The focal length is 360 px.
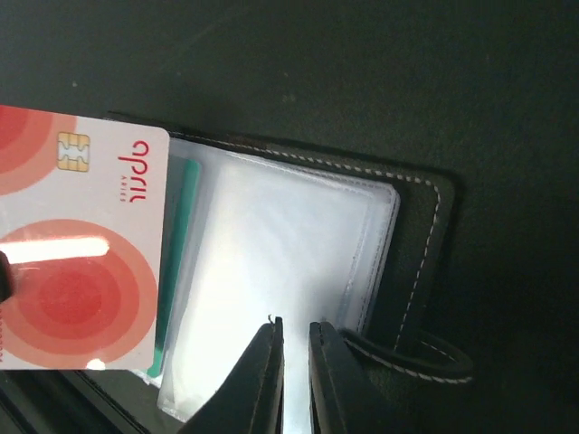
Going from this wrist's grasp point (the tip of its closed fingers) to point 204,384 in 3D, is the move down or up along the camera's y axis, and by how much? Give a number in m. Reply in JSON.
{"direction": "down", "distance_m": 0.024}

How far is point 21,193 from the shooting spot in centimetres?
10.4

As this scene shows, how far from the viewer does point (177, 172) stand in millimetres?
128

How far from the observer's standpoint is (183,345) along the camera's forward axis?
12.6cm

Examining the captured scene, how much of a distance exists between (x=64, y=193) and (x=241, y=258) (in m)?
0.056

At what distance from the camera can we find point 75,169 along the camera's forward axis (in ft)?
0.342

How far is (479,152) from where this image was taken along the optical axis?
0.287 feet

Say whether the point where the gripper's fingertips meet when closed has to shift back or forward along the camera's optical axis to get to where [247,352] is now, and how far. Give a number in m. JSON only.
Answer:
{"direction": "back", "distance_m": 0.020}

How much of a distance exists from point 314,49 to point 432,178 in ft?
0.182

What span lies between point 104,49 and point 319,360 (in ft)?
0.568

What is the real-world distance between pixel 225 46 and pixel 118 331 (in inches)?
4.23

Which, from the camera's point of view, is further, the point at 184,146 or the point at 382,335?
the point at 184,146

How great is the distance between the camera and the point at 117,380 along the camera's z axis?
0.524 feet

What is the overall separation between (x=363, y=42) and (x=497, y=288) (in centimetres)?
7.7

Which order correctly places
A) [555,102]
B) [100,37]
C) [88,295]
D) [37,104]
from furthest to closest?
[37,104], [100,37], [88,295], [555,102]

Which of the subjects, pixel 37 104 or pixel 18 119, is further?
pixel 37 104

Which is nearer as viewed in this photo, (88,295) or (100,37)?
(88,295)

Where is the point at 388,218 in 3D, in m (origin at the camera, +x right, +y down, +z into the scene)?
(0.026, 0.000, 0.091)

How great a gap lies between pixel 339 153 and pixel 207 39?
73 mm

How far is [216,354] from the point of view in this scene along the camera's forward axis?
118 mm

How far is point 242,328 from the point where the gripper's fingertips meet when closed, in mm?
24

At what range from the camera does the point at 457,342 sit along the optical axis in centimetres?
8.9

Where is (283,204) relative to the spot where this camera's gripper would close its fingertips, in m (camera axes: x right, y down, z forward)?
(-0.003, -0.037, 0.010)

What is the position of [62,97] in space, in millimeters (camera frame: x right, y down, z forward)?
(-119, -65, 187)

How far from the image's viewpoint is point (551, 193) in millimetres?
80

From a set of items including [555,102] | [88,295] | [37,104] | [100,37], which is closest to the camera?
[555,102]

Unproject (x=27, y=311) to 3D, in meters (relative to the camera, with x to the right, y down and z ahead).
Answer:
(-0.083, 0.030, 0.112)
